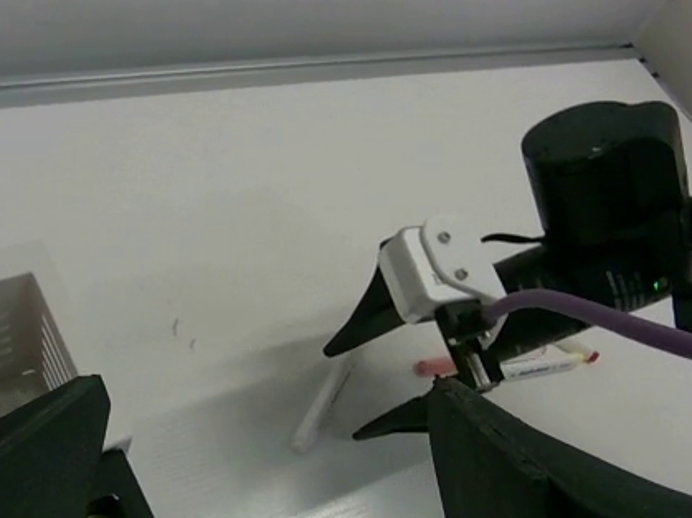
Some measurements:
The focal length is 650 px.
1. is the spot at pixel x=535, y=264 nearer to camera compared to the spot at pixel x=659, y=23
Yes.
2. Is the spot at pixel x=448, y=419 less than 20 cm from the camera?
Yes.
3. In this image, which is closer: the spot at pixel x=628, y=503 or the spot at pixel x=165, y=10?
The spot at pixel x=628, y=503.
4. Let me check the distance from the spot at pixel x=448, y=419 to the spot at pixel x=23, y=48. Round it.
54 cm.
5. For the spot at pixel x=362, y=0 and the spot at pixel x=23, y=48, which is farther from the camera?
The spot at pixel x=362, y=0.
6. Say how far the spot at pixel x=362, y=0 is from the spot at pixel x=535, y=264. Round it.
43 cm.
